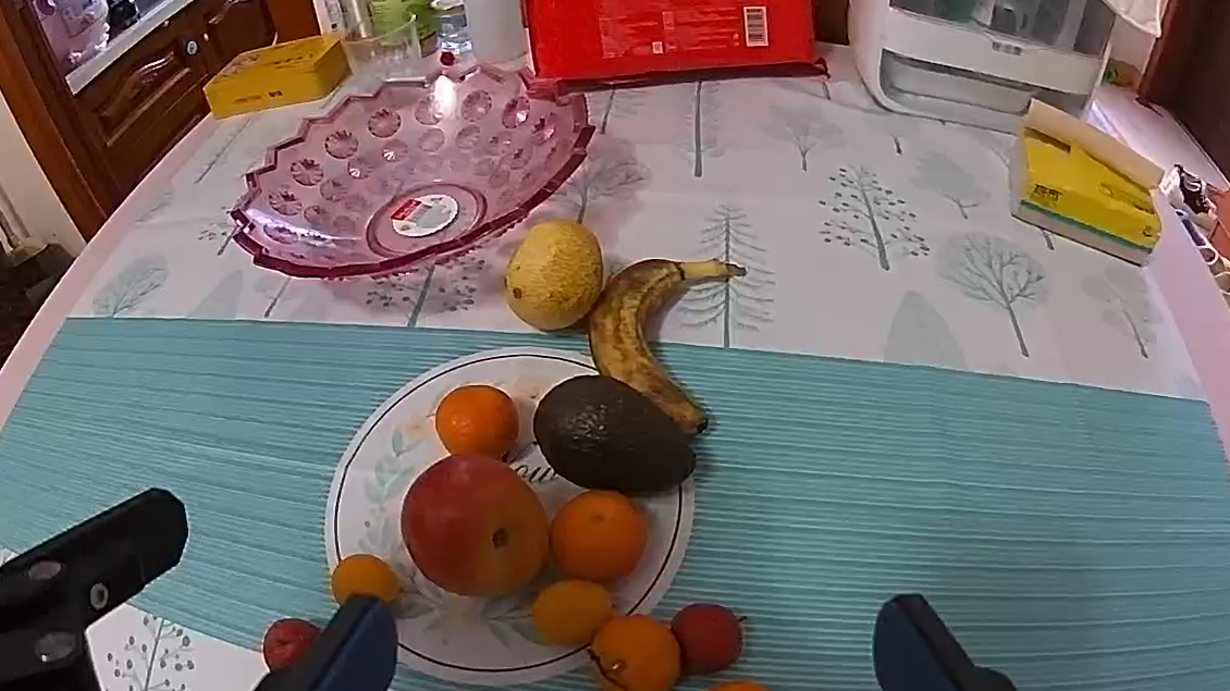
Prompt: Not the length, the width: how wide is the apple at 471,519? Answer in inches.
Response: 2.7 in

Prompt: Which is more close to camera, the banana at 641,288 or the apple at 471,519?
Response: the apple

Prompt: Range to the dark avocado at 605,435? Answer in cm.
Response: 32.6 cm

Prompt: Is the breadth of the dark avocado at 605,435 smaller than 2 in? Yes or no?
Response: no

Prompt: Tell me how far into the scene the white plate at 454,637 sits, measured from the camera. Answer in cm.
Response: 30.8 cm

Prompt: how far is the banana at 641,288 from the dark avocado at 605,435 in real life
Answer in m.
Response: 0.116 m

